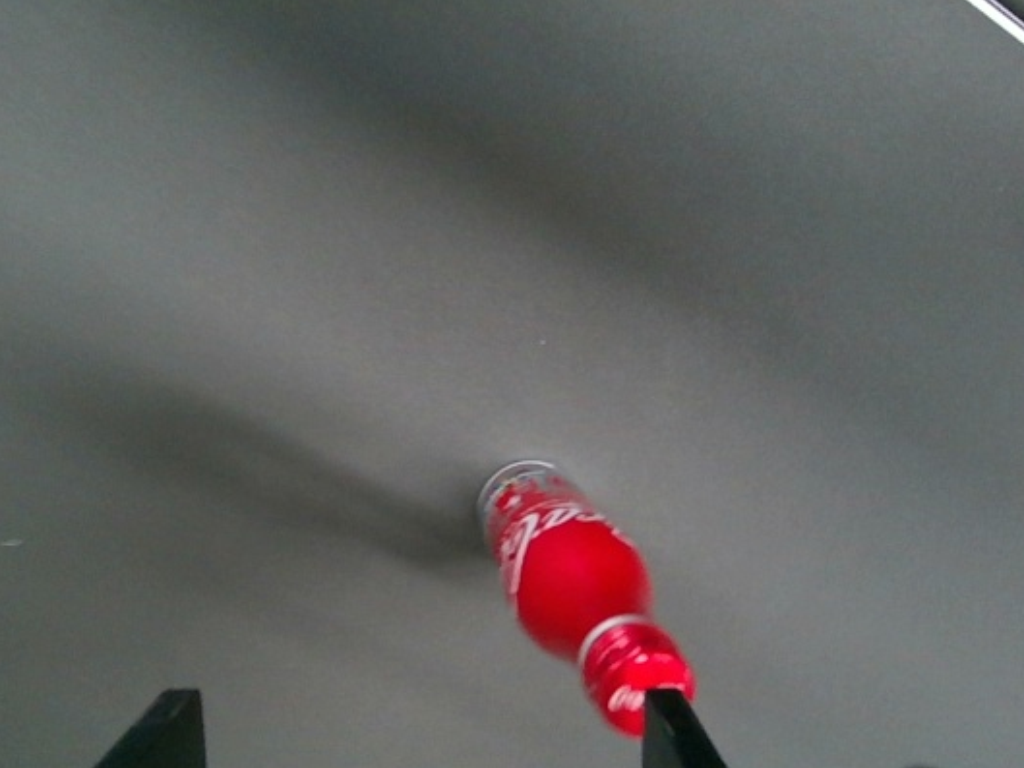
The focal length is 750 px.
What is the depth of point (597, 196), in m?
0.34
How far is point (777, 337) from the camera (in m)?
0.36
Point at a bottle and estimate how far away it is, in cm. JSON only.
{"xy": [577, 590], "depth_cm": 23.1}
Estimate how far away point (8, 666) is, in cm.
35.5
